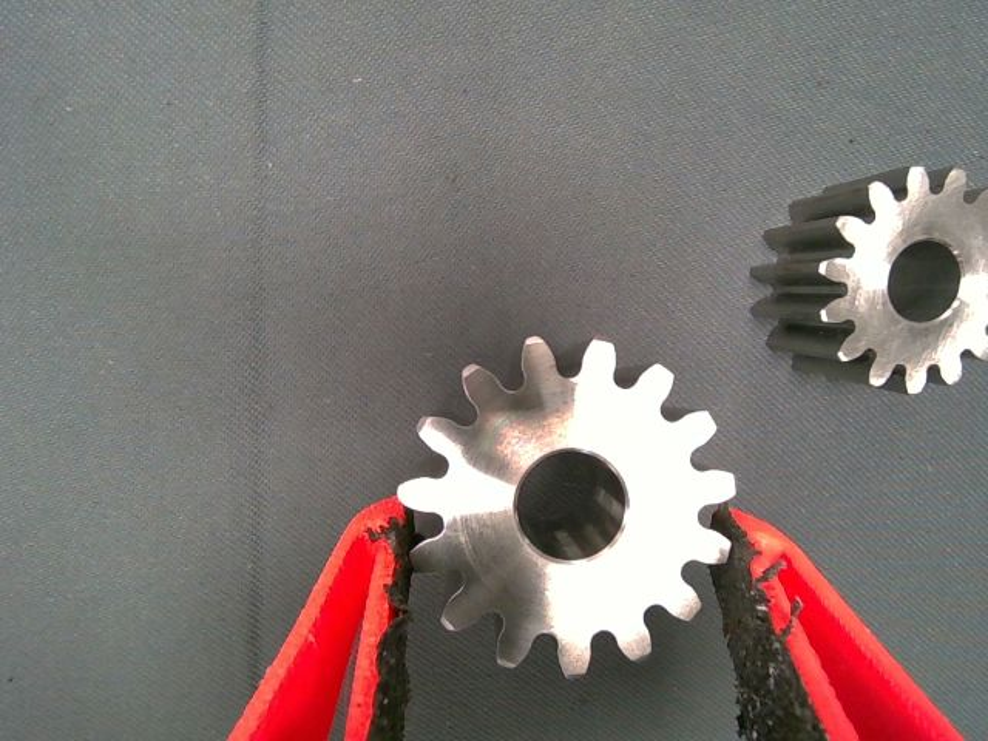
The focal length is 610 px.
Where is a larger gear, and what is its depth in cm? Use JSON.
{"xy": [575, 571], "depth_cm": 8.3}
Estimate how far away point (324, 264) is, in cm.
12.3
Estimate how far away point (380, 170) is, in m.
0.12
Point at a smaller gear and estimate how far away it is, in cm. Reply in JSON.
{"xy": [876, 278], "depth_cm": 10.9}
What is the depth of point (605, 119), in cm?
12.5
